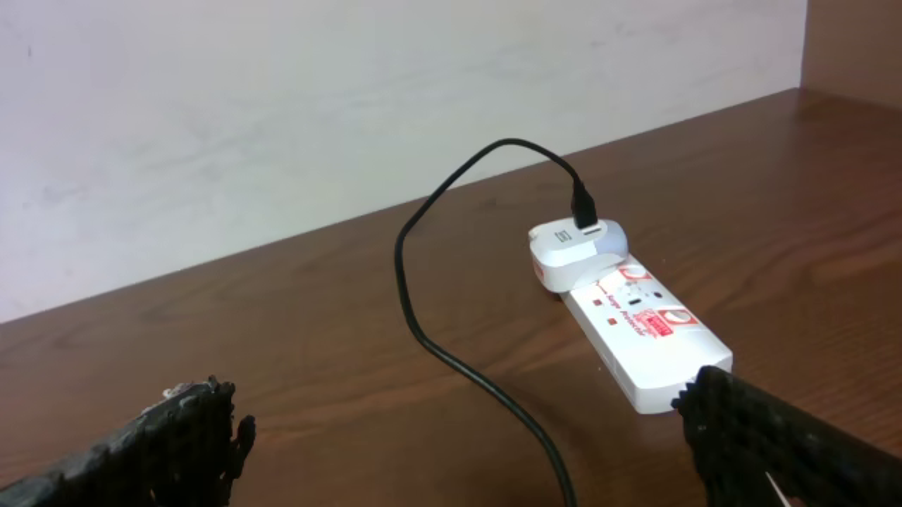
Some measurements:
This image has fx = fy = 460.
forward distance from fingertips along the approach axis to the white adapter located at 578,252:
0.233m
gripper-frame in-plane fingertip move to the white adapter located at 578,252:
0.095m to the right; 0.069m down
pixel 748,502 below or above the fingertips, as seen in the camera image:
below
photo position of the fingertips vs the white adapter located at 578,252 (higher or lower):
lower
